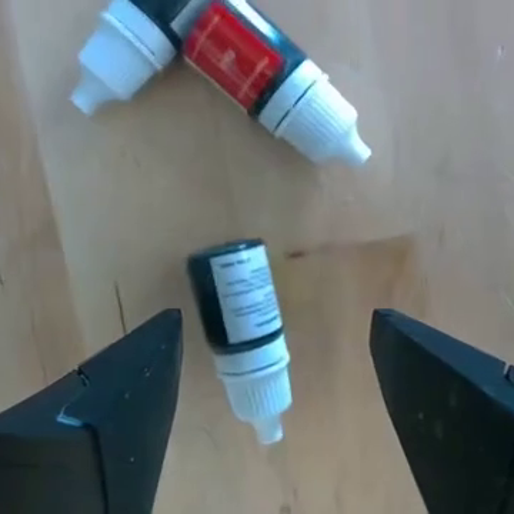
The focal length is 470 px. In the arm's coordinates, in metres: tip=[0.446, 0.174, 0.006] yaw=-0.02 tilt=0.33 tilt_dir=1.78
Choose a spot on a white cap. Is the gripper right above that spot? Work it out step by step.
White cap: at (256, 380)
Where the gripper would land: (289, 335)
Offset right in the image ≈ -0.008 m
Offset up in the image ≈ -0.008 m
Image right, in the arm's axes = (cos(yaw), sin(yaw)) = (cos(-0.02), sin(-0.02)) = (1.000, -0.020)
Image up, in the arm's axes = (-sin(yaw), cos(yaw)) = (0.020, 1.000)
Move = offset right · image right + offset up · image up = -0.008 · (1.000, -0.020) + (-0.008) · (0.020, 1.000) = (-0.008, -0.008) m
Target = tip + move = (0.446, 0.174) + (-0.008, -0.008) = (0.438, 0.166) m
Distance to move = √((-0.008)² + (-0.008)²) = 0.011 m
Lined up (within 0.02 m)? 0.011 < 0.02, so yes
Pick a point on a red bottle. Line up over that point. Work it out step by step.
Red bottle: at (253, 72)
Where the gripper would land: (289, 335)
Offset right in the image ≈ -0.008 m
Offset up in the image ≈ 0.059 m
Image right, in the arm's axes = (cos(yaw), sin(yaw)) = (cos(-0.02), sin(-0.02)) = (1.000, -0.020)
Image up, in the arm's axes = (-sin(yaw), cos(yaw)) = (0.020, 1.000)
Move = offset right · image right + offset up · image up = -0.008 · (1.000, -0.020) + 0.059 · (0.020, 1.000) = (-0.007, 0.059) m
Target = tip + move = (0.446, 0.174) + (-0.007, 0.059) = (0.439, 0.233) m
Distance to move = √((-0.007)² + 0.059²) = 0.059 m
Lined up before the move (within 0.02 m)? 0.059 ≥ 0.02, so no
